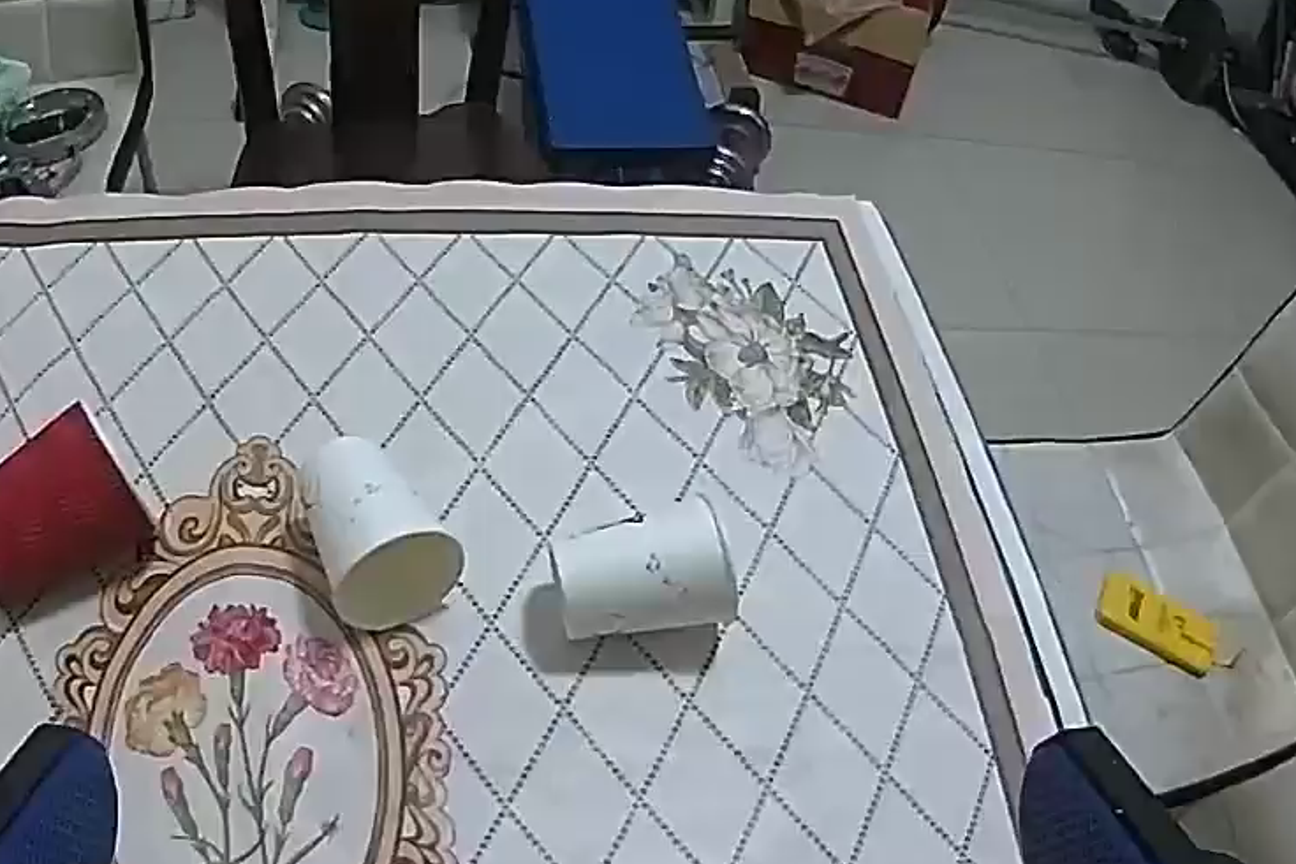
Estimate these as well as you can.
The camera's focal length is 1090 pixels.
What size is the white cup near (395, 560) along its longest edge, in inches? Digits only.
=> 3.9
